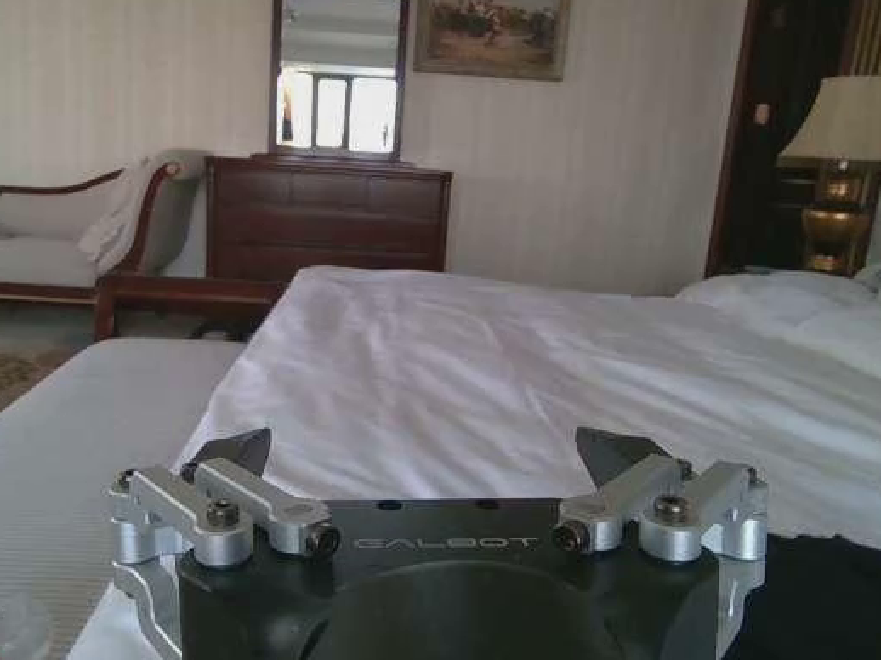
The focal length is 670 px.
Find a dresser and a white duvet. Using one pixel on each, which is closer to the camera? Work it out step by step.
Dresser: at (286, 215), depth ≈ 317.8 cm
White duvet: at (398, 385), depth ≈ 93.9 cm
Comparison: 93.9 < 317.8
Closer to the camera: white duvet
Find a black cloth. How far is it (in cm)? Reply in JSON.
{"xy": [830, 623], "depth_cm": 47.4}
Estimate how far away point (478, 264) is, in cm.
374.3
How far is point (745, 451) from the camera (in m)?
0.781
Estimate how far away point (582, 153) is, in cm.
365.1
